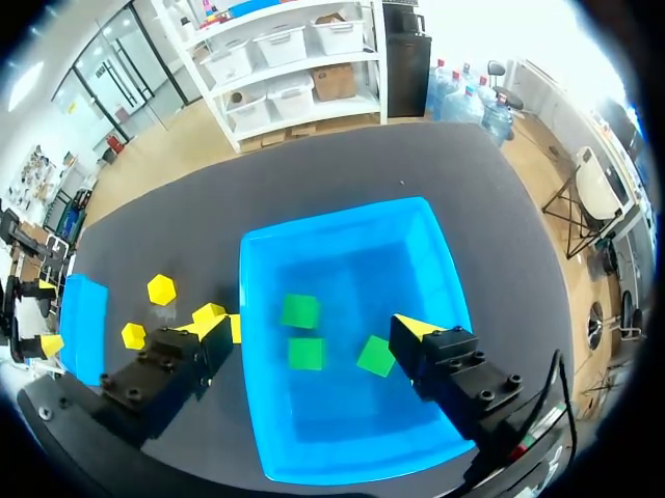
[request] Length of the straight line joining the spot at (400,279) and the spot at (339,64)? (in inches) A rough figure will do.
[reply] 58 inches
[request] how much behind the spot at (400,279) is the spot at (236,219)
(in inches) A rough figure will do.
[reply] 3 inches
[request] Tell me if the spot at (291,306) is beyond 4 inches from the camera.
[reply] Yes
